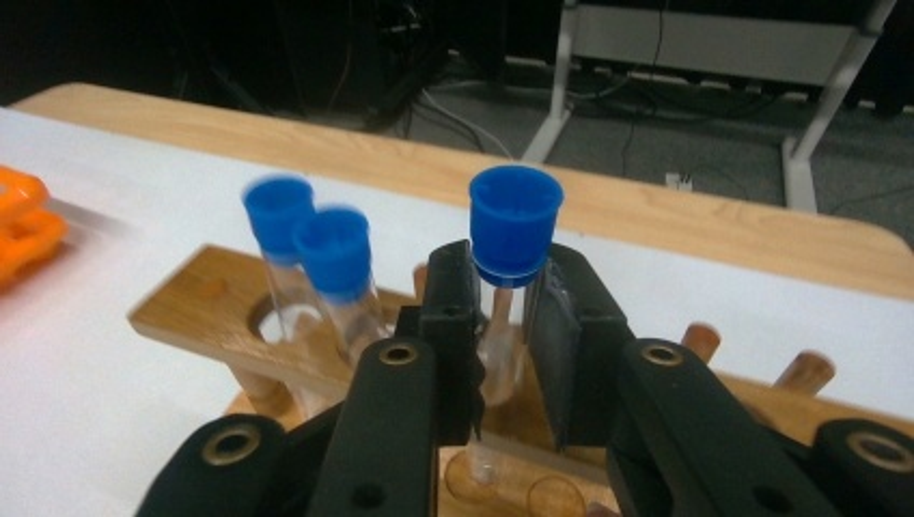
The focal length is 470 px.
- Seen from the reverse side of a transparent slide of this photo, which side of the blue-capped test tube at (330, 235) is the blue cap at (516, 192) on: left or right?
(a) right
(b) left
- b
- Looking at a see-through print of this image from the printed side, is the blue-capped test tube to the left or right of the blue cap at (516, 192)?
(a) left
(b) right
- a
